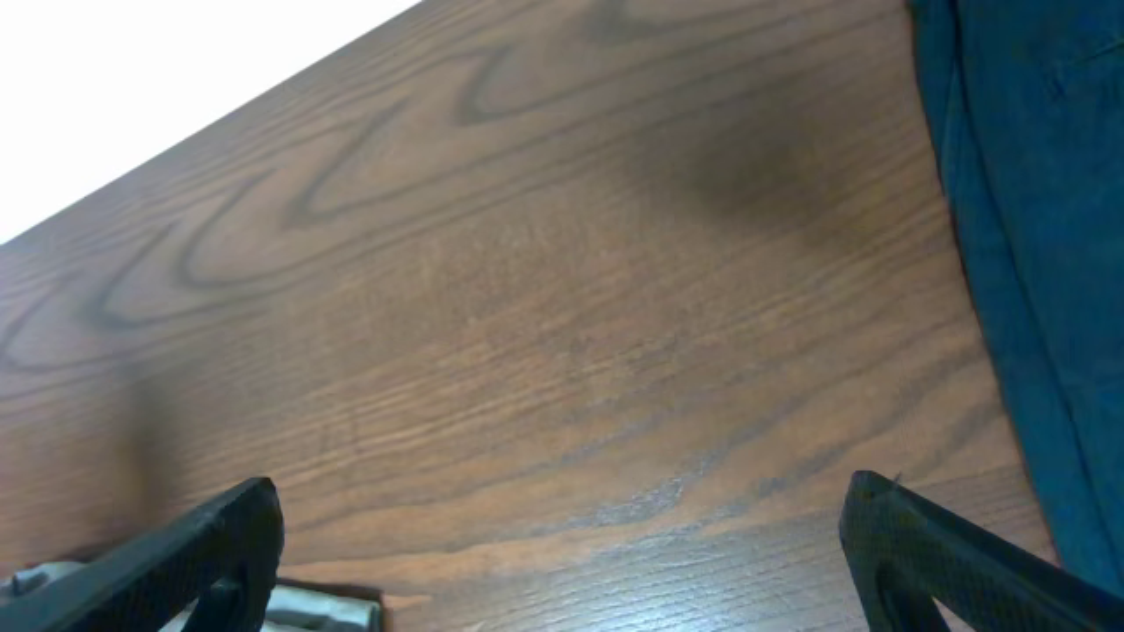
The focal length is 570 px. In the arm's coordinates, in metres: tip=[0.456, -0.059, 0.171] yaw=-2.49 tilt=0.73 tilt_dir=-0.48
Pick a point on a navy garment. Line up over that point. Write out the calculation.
Navy garment: at (1021, 60)
Going straight down, the gripper lands at: (696, 471)
Error right in the picture ≈ 0.140 m
Error up in the picture ≈ 0.169 m
Picture right, in the arm's axes = (cos(yaw), sin(yaw)) = (cos(-2.49), sin(-2.49)) = (-0.795, -0.606)
Picture up, in the arm's axes = (-sin(yaw), cos(yaw)) = (0.606, -0.795)
Move = error right × picture right + error up × picture up = 0.140 × (-0.795, -0.606) + 0.169 × (0.606, -0.795) = (-0.009, -0.219) m
Goal = tip + move = (0.456, -0.059) + (-0.009, -0.219) = (0.447, -0.278) m
Length of the move = √((-0.009)² + (-0.219)²) = 0.219 m
Lined up before the move (within 0.02 m)? 0.219 ≥ 0.02, so no
